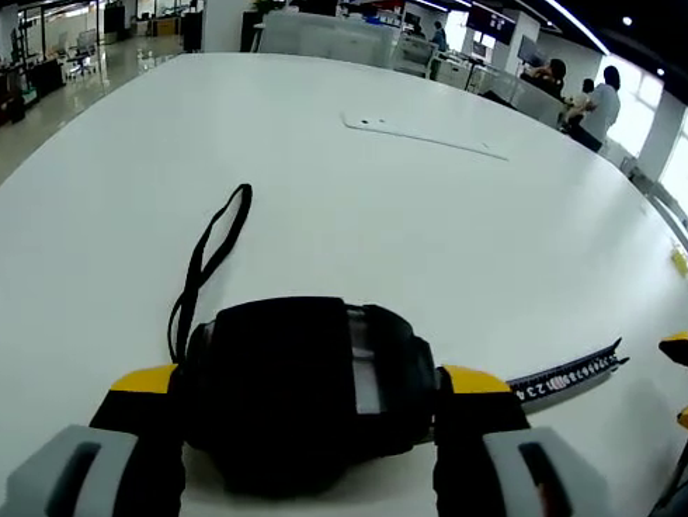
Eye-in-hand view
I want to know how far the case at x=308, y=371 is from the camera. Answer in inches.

2.5 in

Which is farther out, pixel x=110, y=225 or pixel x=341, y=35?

Pixel x=341, y=35

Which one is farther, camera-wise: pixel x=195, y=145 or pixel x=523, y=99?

Pixel x=523, y=99

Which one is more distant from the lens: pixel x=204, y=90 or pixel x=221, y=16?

Pixel x=221, y=16

